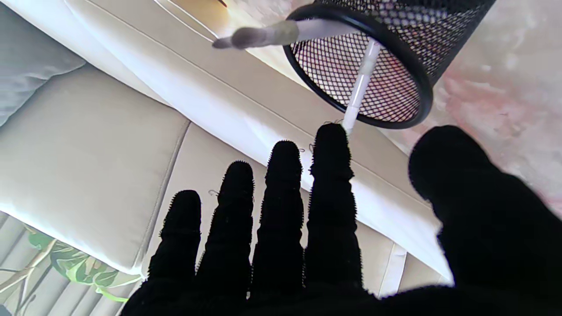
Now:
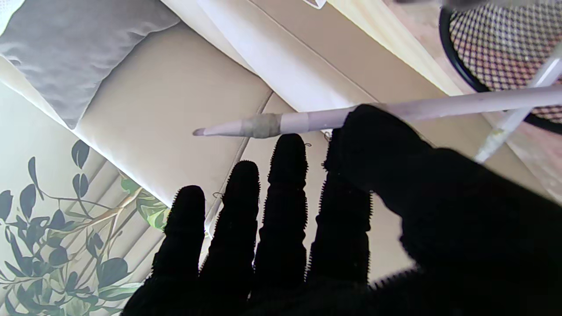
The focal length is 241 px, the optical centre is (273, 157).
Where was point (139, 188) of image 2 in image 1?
[53, 240]
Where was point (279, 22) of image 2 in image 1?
[187, 59]
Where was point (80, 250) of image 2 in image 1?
out of view
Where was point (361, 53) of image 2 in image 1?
[265, 81]
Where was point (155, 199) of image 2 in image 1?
[73, 250]
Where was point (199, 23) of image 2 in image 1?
[107, 64]
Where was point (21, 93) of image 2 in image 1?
out of view
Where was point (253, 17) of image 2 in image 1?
[161, 56]
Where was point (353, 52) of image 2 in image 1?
[258, 81]
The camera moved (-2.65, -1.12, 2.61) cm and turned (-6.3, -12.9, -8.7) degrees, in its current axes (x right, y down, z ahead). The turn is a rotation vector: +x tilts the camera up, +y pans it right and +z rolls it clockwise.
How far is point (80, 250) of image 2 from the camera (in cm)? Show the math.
In image 1: out of view, so can't triangulate
Estimated depth: about 34.2 cm
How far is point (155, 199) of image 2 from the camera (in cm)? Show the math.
In image 1: (73, 250)
Lens distortion: small
With the camera's turn undone = (73, 250) rotated by (6.3, 12.9, 8.7) degrees = (147, 188)
Parallax in y = 188 - 199 = -11 px
Pixels from centre = 188 - 157 = 31 px
Depth = (focal length * move down - pixels from centre * move ahead) / parallax = (241 * (-1.12) - 31 * 2.61) / (-11) = (-269.92 - 80.91) / (-11) = -350.83 / (-11) = 31.9 cm
